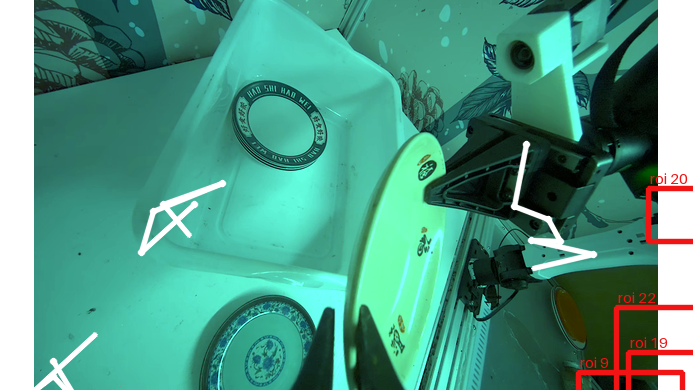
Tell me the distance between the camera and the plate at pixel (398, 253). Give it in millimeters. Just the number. 154
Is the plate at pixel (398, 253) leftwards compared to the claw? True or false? false
